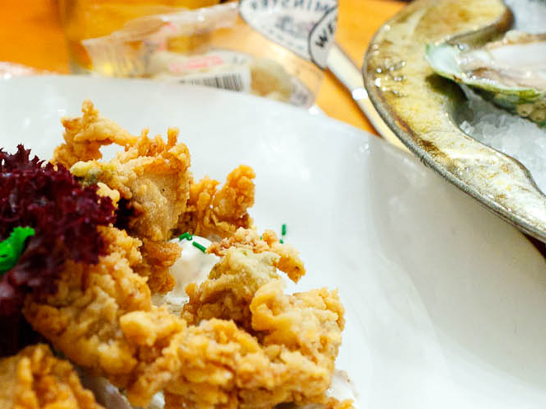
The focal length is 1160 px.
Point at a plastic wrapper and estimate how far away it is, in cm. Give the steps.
Pixel: (242, 35)
Opposite edges: (96, 72), (339, 8)
Span in pixels = sqrt((339 - 96)^2 + (72 - 8)^2) = 251 px
Actual span ≈ 10.3 cm
Distance = focal length * actual span / span in pixels = 1160 * 10.3 / 251 = 47.6 cm
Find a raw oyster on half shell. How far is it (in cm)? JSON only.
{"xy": [533, 72], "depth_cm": 42.1}
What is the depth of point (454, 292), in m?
0.339
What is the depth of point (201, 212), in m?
0.349
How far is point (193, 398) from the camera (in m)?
0.283
